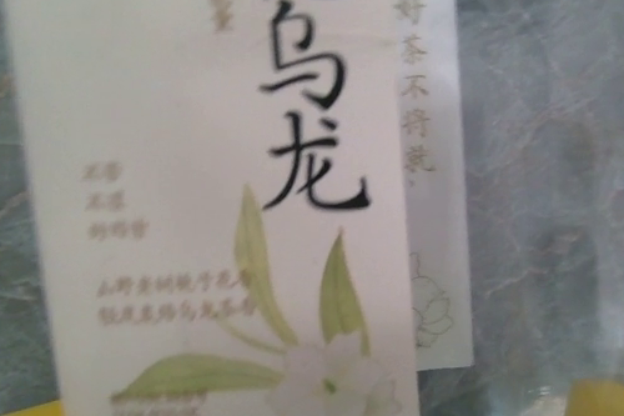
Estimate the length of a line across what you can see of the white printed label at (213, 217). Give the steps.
True size: about 4.1 cm
Edges: (36, 228), (404, 207)
Size in the image = sqrt((404 - 36)^2 + (228 - 207)^2) = 369 px
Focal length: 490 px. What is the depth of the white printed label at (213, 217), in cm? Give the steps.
Depth = focal length * true size / size in the image = 490 * 4.1 / 369 = 5.4 cm
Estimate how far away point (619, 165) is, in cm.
10.4
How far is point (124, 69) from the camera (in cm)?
5.3
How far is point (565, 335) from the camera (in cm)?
10.6
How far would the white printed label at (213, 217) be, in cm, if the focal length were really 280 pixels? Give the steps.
Depth = focal length * true size / size in the image = 280 * 4.1 / 369 = 3.1 cm
